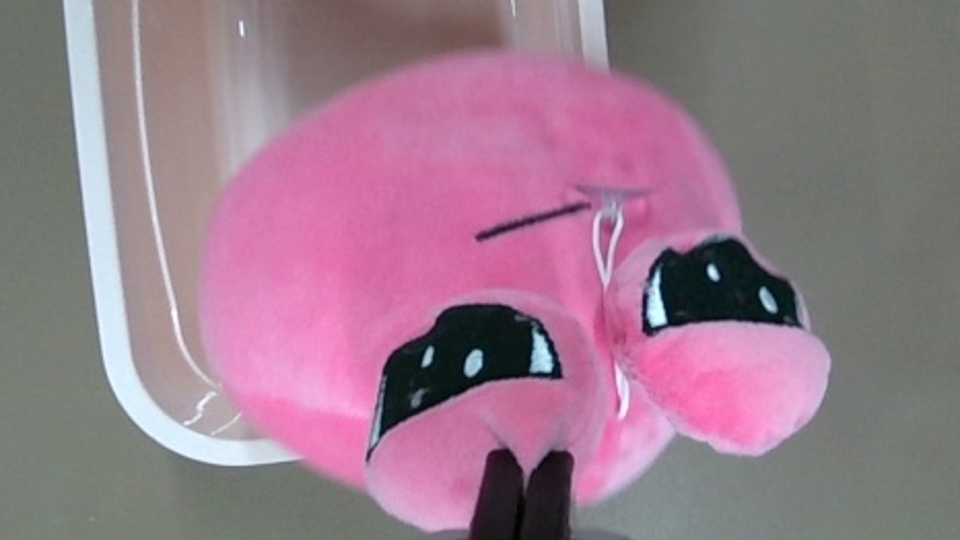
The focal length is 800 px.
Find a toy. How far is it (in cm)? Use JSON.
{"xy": [487, 254], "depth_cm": 22.4}
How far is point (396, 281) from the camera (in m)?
0.227
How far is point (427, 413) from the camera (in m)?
0.160
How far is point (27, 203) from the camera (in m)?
0.473
